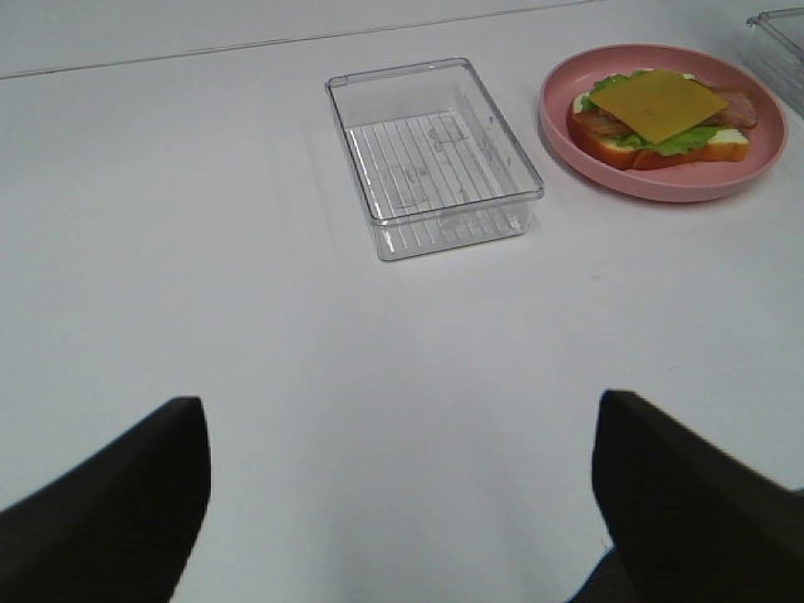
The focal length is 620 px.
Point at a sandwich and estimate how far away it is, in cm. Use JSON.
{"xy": [648, 118], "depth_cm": 53.3}
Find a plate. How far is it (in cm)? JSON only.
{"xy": [701, 181], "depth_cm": 52.4}
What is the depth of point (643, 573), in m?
0.10
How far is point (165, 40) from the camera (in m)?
0.68
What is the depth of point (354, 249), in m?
0.48
